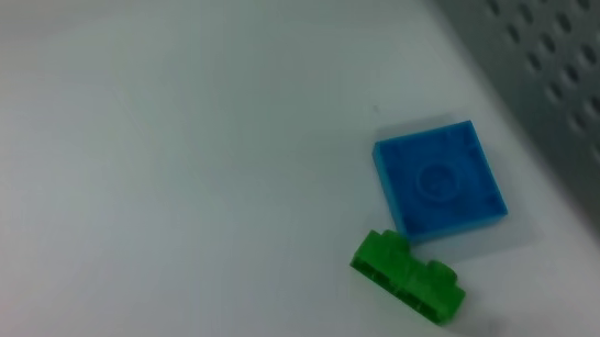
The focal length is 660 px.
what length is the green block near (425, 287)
31 mm.
